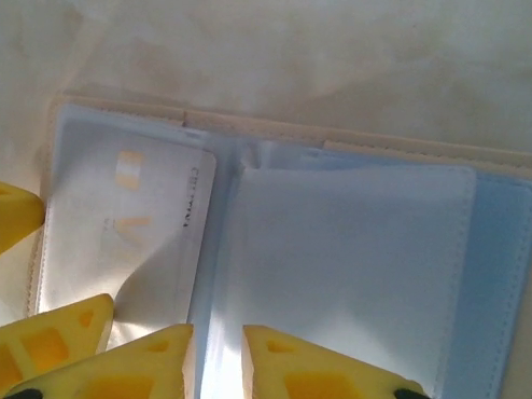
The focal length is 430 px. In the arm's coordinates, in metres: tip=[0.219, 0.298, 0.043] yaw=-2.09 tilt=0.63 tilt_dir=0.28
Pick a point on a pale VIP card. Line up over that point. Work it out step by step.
Pale VIP card: pixel (128, 197)
Spot straight below the gripper: (260, 313)
Offset right in the picture ~ -0.044 m
Offset up in the picture ~ 0.031 m
Picture right, in the arm's axes = (cos(yaw), sin(yaw)) = (cos(-2.09), sin(-2.09)) = (-0.496, -0.868)
Picture up, in the arm's axes = (-sin(yaw), cos(yaw)) = (0.868, -0.496)
Move = offset right * picture right + offset up * picture up = -0.044 * (-0.496, -0.868) + 0.031 * (0.868, -0.496) = (0.049, 0.023) m
Goal = tip + move = (0.219, 0.298) + (0.049, 0.023) = (0.268, 0.321) m
Length of the move = sqrt(0.049**2 + 0.023**2) = 0.054 m
Already lined up (within 0.02 m)? 0.054 >= 0.02, so no
